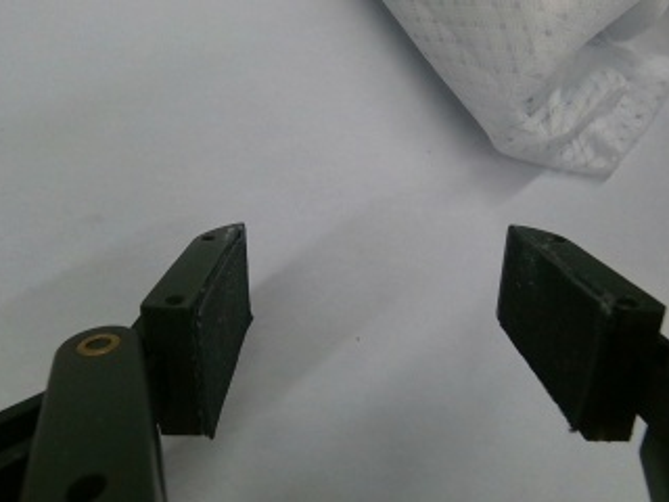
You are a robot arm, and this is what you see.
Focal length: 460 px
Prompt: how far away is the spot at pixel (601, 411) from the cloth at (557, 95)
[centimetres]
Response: The segment joining the cloth at (557, 95) and the spot at pixel (601, 411) has a length of 12.8 cm.

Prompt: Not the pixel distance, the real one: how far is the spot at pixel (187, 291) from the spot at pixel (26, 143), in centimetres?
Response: The straight-line distance between the spot at pixel (187, 291) and the spot at pixel (26, 143) is 9.5 cm.

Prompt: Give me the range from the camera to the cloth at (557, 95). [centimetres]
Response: Judging by eye, the cloth at (557, 95) is 16.4 cm from the camera.

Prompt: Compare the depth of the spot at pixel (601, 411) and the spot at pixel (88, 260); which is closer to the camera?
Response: For the spot at pixel (601, 411) versus the spot at pixel (88, 260), closer to the camera is the spot at pixel (601, 411).

